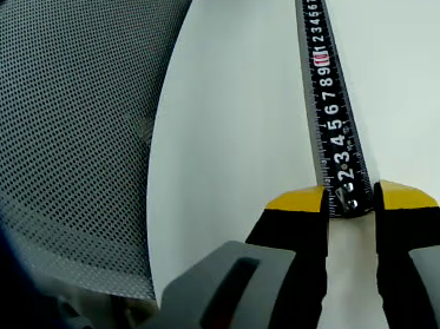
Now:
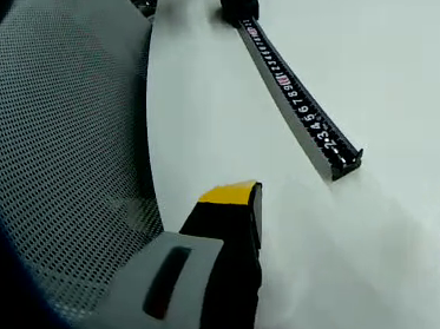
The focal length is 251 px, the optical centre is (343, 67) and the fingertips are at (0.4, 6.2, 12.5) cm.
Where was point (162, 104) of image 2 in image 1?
[187, 54]
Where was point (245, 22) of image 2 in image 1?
out of view
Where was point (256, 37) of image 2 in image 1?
out of view
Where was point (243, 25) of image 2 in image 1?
out of view
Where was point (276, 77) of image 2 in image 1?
[314, 52]
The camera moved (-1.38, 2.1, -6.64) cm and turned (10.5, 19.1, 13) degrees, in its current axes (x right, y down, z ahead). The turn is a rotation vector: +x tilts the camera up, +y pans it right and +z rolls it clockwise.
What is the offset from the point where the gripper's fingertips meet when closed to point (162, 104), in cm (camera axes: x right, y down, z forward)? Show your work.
In image 1: (187, 54)
Lens distortion: too large to triangulate
Depth ≈ 20.9 cm
Right of the camera ≈ -18.8 cm
Down from the camera ≈ 3.8 cm
From the fingertips = (right, down, depth) - fingertips = (-18.8, 3.8, 20.9) - (0.4, 6.2, 12.5) = (-19.2, -2.4, 8.4) cm
Would the fingertips close on that exact spot? no
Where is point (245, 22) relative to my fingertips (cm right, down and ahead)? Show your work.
In image 1: out of view, so can't triangulate
Depth ≈ 29.8 cm
Right of the camera ≈ -12.4 cm
Down from the camera ≈ -5.7 cm
From the fingertips = (right, down, depth) - fingertips = (-12.4, -5.7, 29.8) - (0.4, 6.2, 12.5) = (-12.8, -11.9, 17.3) cm
Would the fingertips close on that exact spot? no
